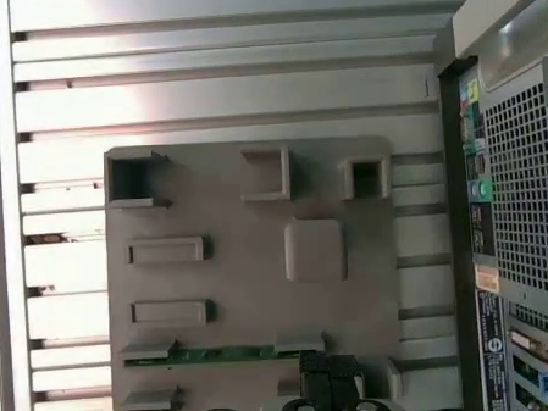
Query: Would the spot at (x=129, y=103) be more than 0.2 meters from the camera in this shot?
Result: yep
Query: For this image, determine the depth of the spot at (x=352, y=187). (in metres)
Result: 0.328 meters, roughly.
Query: At what distance from the camera does the spot at (x=431, y=73) appear (metres)?
Result: 0.370 meters from the camera.
Query: If I'm looking through this camera, how far away is the spot at (x=398, y=346) (metres)?
Result: Close to 0.365 meters.
